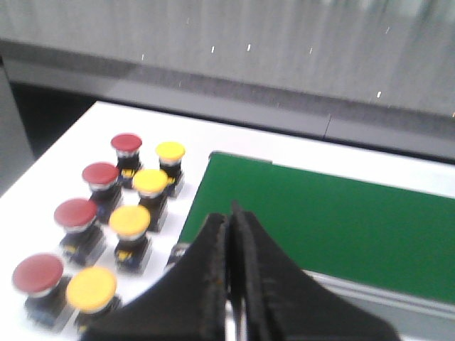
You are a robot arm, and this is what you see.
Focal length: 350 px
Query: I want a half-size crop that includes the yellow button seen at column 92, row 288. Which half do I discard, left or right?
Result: right
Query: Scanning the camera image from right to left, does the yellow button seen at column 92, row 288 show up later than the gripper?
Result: yes
